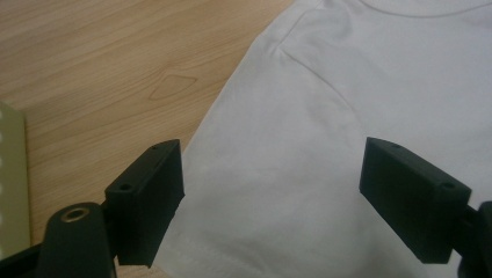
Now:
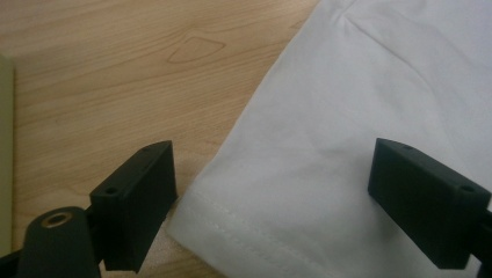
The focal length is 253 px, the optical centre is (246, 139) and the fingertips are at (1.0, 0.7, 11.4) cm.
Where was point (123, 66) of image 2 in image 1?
[113, 107]
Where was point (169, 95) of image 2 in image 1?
[152, 128]
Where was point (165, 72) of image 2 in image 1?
[147, 108]
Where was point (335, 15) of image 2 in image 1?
[271, 48]
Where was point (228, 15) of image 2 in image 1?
[198, 52]
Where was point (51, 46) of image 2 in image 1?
[53, 96]
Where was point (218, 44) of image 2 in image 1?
[191, 79]
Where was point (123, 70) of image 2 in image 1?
[113, 110]
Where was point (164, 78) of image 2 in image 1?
[147, 113]
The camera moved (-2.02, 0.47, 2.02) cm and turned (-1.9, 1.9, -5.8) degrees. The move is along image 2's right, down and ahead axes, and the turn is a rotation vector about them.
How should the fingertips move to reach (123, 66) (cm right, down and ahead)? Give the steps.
Same point in image 1: (113, 107)
Lens distortion: small
Without the rotation = (113, 107) rotated by (1.9, -1.9, 5.8) degrees = (106, 84)
Shift in y = 84 − 66 = 18 px
Pixels from centre = 84 − 139 = -55 px
Depth = (focal length × move down − pixels from centre × move ahead) ÷ shift = (253 × 0.47 − (-55) × 2.02) ÷ 18 = (118.91 − (-111.1)) ÷ 18 = 230.01 ÷ 18 = 12.8 cm
Right of the camera = (x − centre x) × depth ÷ focal length = (123 − 246) × 12.8 ÷ 253 = -6.2 cm
Down from the camera = (y − centre y) × depth ÷ focal length = (66 − 139) × 12.8 ÷ 253 = -3.7 cm
From the fingertips = (right, down, depth) − fingertips = (-6.2, -3.7, 12.8) − (1.0, 0.7, 11.4) = (-7.2, -4.4, 1.4) cm
Between the fingers? no
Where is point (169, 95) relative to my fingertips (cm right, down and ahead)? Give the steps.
Same point in image 1: (152, 128)
Lens distortion: small
Without the rotation = (152, 128) rotated by (1.9, -1.9, 5.8) degrees = (144, 109)
Shift in x = 144 − 169 = -25 px
Pixels from centre = 144 − 246 = -102 px
Depth = (focal length × move right − pixels from centre × move ahead) ÷ shift = (253 × (-2.02) − (-102) × 2.02) ÷ (-25) = (-511.06 − (-206.04)) ÷ (-25) = -305.02 ÷ (-25) = 12.2 cm
Right of the camera = (x − centre x) × depth ÷ focal length = (169 − 246) × 12.2 ÷ 253 = -3.7 cm
Down from the camera = (y − centre y) × depth ÷ focal length = (95 − 139) × 12.2 ÷ 253 = -2.1 cm
From the fingertips = (right, down, depth) − fingertips = (-3.7, -2.1, 12.2) − (1.0, 0.7, 11.4) = (-4.7, -2.8, 0.8) cm
Between the fingers? no
